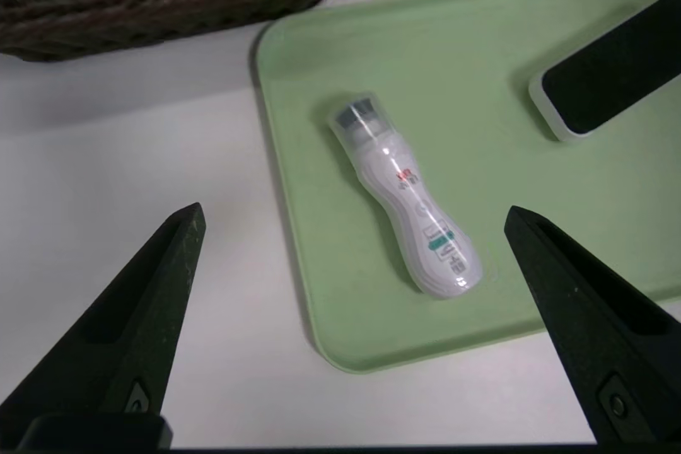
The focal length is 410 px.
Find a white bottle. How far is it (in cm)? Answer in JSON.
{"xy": [404, 195], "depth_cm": 27.1}
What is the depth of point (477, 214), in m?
0.310
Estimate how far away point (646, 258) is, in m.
0.316
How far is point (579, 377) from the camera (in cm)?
9.1
